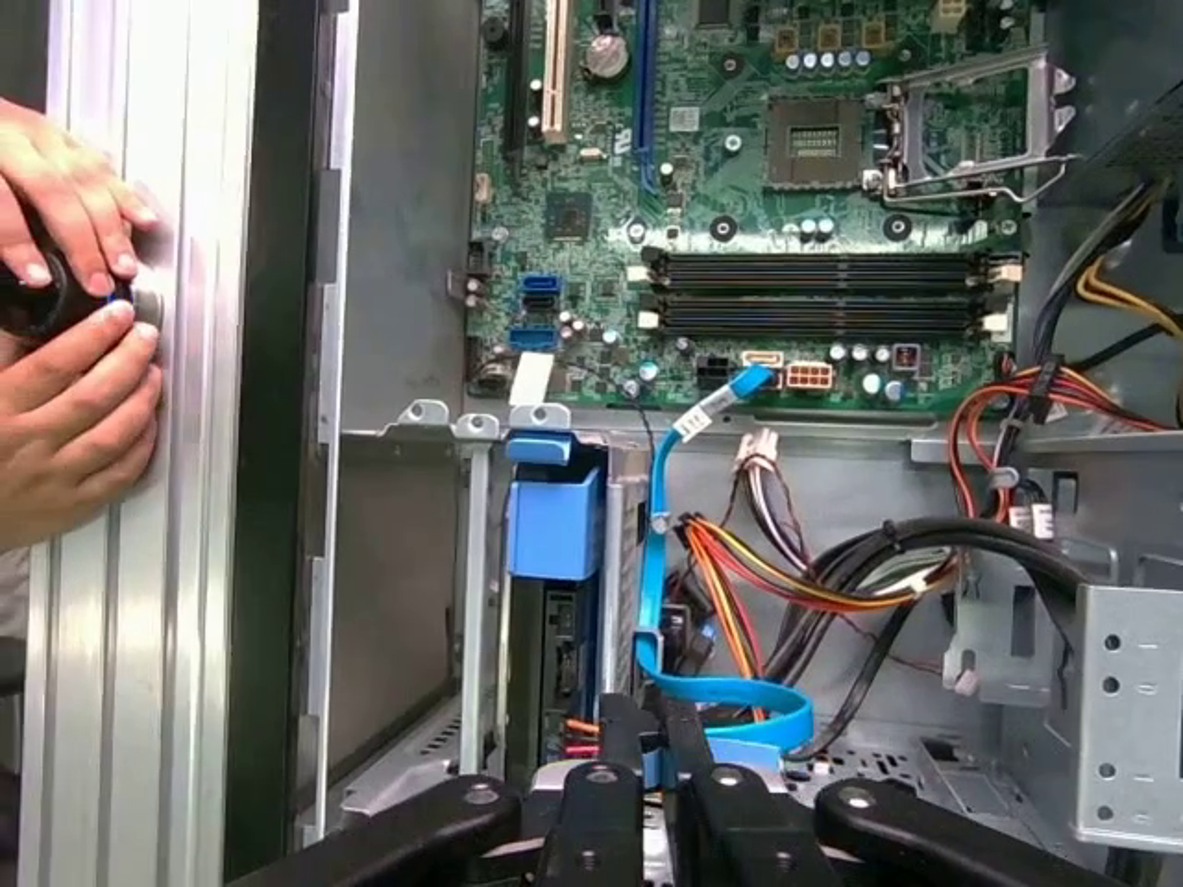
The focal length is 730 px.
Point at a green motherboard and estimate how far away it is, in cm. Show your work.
Position in the image: (684, 220)
Edges: (473, 193), (1021, 210)
Size in the image = √((1021 - 473)² + (210 - 193)²) = 548 px
Real size ≈ 24.3 cm
Distance = focal length · real size / size in the image = 730 · 24.3 / 548 = 32.4 cm
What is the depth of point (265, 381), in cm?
20.0
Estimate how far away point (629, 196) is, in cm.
33.9
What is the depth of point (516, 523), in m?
0.20
